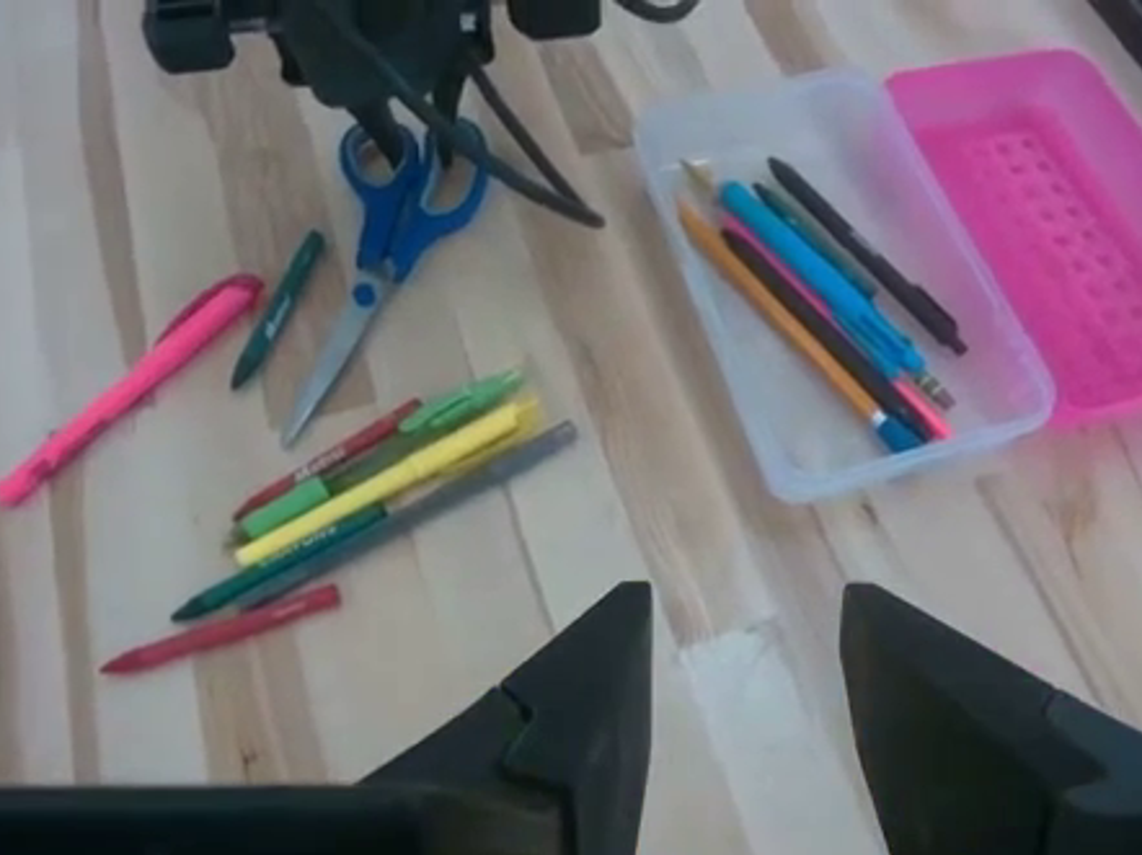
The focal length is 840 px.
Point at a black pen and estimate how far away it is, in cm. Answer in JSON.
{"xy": [910, 295], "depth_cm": 40.1}
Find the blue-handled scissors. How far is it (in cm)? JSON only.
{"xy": [412, 223], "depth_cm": 40.3}
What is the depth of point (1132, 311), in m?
0.428
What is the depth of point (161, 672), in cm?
31.4
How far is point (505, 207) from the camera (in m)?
0.422
